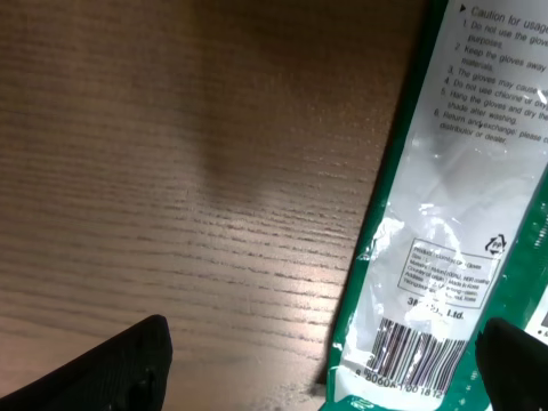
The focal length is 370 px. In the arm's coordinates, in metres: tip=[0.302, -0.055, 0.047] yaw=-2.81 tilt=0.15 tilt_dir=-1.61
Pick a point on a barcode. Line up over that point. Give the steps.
Barcode: at (414, 360)
Spot straight below the gripper: (312, 249)
Gap right in the image ≈ 0.042 m
Gap up in the image ≈ -0.045 m
Image right, in the arm's axes = (cos(yaw), sin(yaw)) = (cos(-2.81), sin(-2.81)) = (-0.946, -0.326)
Image up, in the arm's axes = (-sin(yaw), cos(yaw)) = (0.326, -0.946)
Move = gap right × image right + gap up × image up = 0.042 × (-0.946, -0.326) + (-0.045) × (0.326, -0.946) = (-0.054, 0.029) m
New position = tip + move = (0.302, -0.055) + (-0.054, 0.029) = (0.248, -0.026) m
Distance to move = √((-0.054)² + 0.029²) = 0.061 m
Lined up to begin with (within 0.02 m)? 0.061 ≥ 0.02, so no
